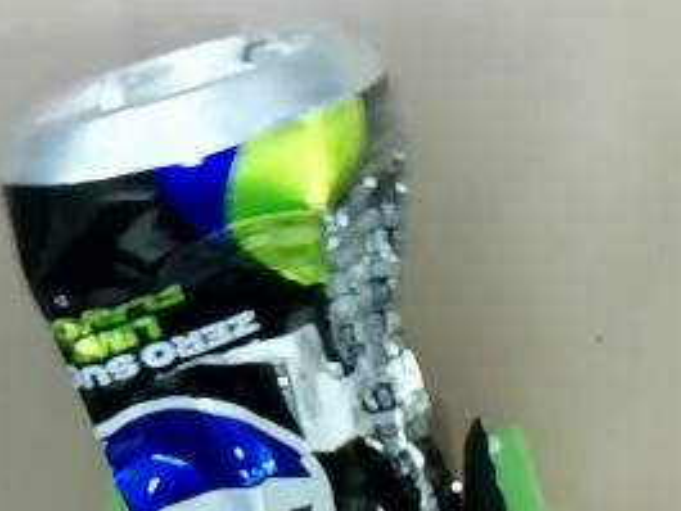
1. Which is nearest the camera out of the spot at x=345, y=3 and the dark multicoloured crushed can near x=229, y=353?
Of the spot at x=345, y=3 and the dark multicoloured crushed can near x=229, y=353, the shallower in depth is the dark multicoloured crushed can near x=229, y=353.
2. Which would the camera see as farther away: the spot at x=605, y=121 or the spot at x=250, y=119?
Given the spot at x=605, y=121 and the spot at x=250, y=119, the farther one from the lens is the spot at x=605, y=121.
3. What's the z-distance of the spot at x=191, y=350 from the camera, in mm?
From where the picture was taken, the spot at x=191, y=350 is about 103 millimetres away.
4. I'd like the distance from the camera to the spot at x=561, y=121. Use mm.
The estimated depth of the spot at x=561, y=121 from the camera is 148 millimetres.
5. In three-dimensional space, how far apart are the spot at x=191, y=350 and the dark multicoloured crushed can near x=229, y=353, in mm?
The distance from the spot at x=191, y=350 to the dark multicoloured crushed can near x=229, y=353 is 4 millimetres.
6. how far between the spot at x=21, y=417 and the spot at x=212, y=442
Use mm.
A string stretched from the spot at x=21, y=417 to the spot at x=212, y=442 would measure 66 millimetres.
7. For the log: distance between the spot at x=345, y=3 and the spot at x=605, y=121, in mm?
As the crow flies, the spot at x=345, y=3 to the spot at x=605, y=121 is 46 millimetres.
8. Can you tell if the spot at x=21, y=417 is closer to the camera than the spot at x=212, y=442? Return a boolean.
false
